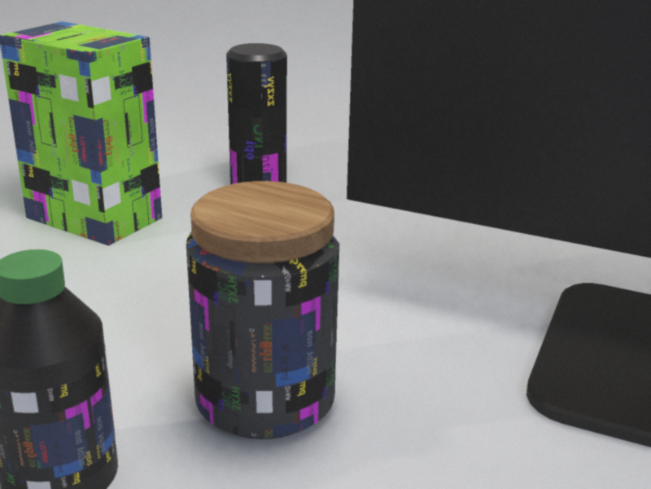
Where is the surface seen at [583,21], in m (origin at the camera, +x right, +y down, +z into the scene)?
(0.145, -0.125, 0.476)

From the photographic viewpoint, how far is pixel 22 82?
669 mm

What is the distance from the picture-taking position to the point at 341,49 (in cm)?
130.9

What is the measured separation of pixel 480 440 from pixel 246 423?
0.133 meters

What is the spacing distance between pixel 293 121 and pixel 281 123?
23.4 cm

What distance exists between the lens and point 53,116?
66.4 centimetres

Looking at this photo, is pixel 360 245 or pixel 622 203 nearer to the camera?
pixel 622 203

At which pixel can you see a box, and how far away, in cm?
(84, 128), 65.0 cm

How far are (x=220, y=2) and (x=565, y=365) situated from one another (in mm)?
1269

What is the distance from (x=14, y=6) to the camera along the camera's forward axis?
1549mm

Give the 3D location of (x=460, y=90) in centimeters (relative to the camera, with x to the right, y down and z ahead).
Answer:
(8.3, -9.5, 52.1)

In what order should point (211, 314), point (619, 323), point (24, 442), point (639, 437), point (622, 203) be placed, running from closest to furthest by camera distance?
point (24, 442) → point (211, 314) → point (639, 437) → point (622, 203) → point (619, 323)

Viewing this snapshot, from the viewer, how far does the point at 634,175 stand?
1.637 ft

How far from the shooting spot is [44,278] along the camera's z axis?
1.264 feet

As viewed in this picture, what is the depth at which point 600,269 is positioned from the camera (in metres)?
0.670

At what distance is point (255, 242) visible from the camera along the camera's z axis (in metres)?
0.419

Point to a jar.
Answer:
(263,307)

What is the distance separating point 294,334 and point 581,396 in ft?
0.602

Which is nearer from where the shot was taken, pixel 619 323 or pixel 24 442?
pixel 24 442
